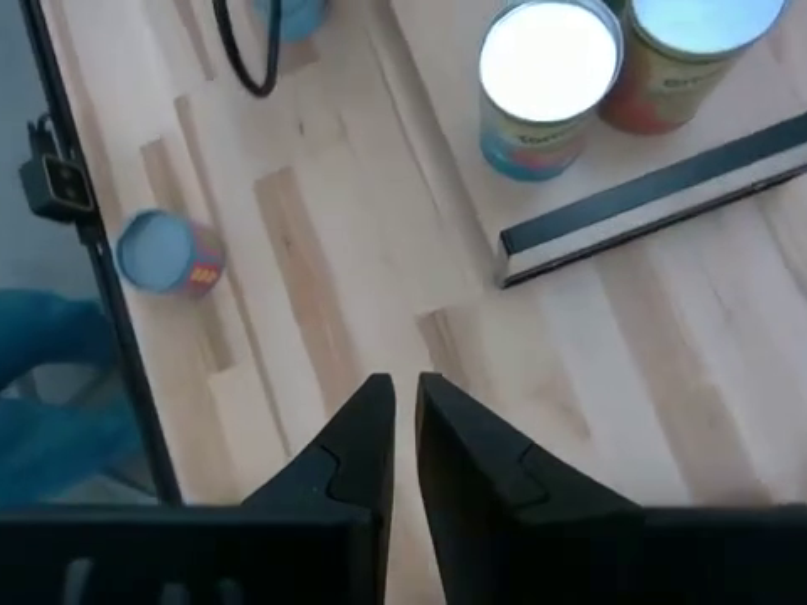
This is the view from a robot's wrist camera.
Q1. If the gripper and the short blue-lidded can at column 552, row 52 were listed in the camera's left-to-right order, would the short blue-lidded can at column 552, row 52 come last?
A1. Yes

Q2. From the camera's own point of view, is the orange-patterned can at column 690, row 36 toward its right or left?
A2. Right

Q3. Suppose a grasp at the current spot misses the short blue-lidded can at column 552, row 52. Seen from the camera, which side of the empty grasp is the short blue-lidded can at column 552, row 52 on, right or left?
A3. Right

Q4. Suppose a robot drags the orange-patterned can at column 690, row 36 a little to the left. Relative to the image, is that away from the centre or toward the centre?
A4. Toward the centre

